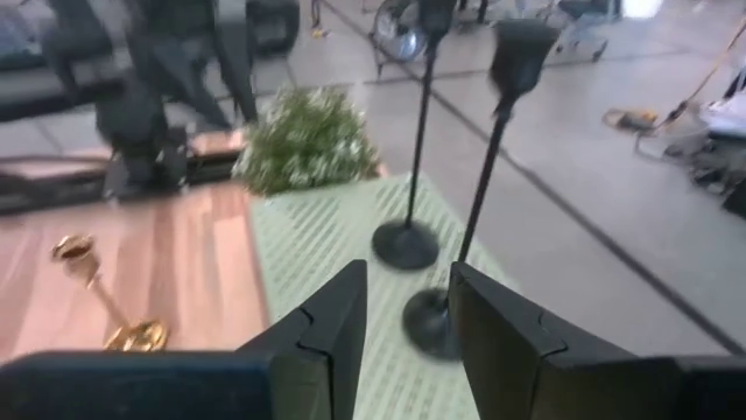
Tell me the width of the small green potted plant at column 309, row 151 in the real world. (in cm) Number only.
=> 15.1
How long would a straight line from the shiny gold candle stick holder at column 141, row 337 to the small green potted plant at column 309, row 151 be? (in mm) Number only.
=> 285
